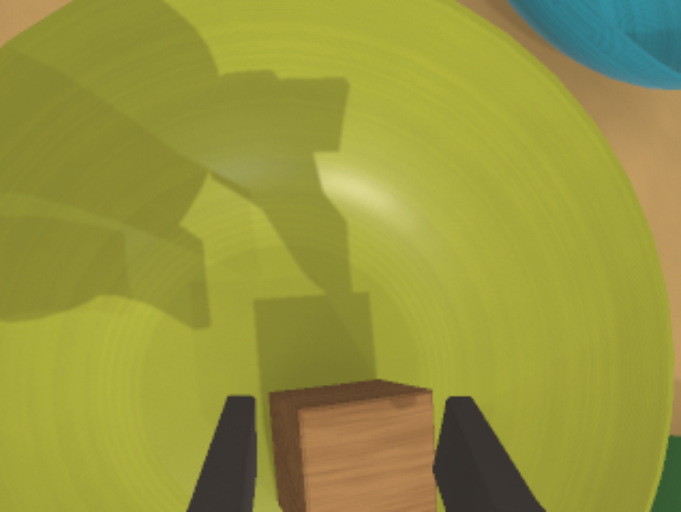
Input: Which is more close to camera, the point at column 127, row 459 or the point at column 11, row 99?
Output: the point at column 11, row 99
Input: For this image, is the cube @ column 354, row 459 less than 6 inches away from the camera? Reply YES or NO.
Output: YES
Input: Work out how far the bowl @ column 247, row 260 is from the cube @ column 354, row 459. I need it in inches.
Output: 2.4 inches
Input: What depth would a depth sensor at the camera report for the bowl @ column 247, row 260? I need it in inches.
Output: 5.4 inches
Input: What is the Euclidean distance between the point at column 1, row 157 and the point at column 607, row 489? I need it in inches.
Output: 6.9 inches
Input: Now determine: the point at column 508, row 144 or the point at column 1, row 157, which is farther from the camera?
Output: the point at column 508, row 144
